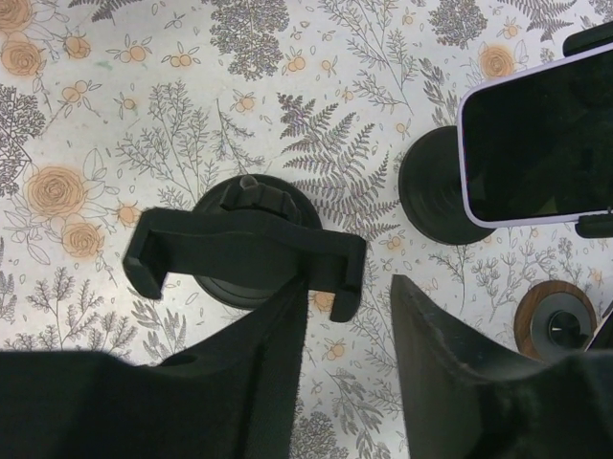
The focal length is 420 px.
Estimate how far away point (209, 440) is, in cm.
5.7
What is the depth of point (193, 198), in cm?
33.9
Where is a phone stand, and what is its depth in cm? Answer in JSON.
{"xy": [430, 196], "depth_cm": 37.4}
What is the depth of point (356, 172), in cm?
37.4
